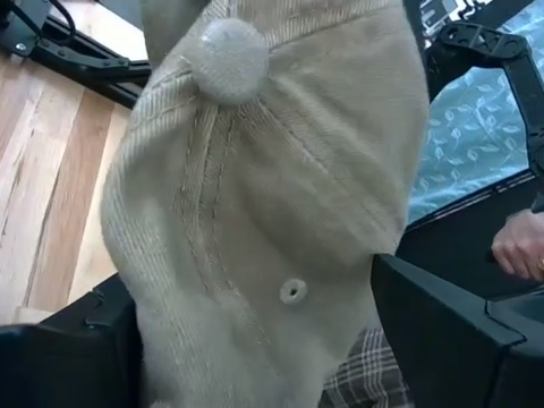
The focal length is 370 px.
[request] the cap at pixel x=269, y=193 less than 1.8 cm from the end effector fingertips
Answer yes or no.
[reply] no
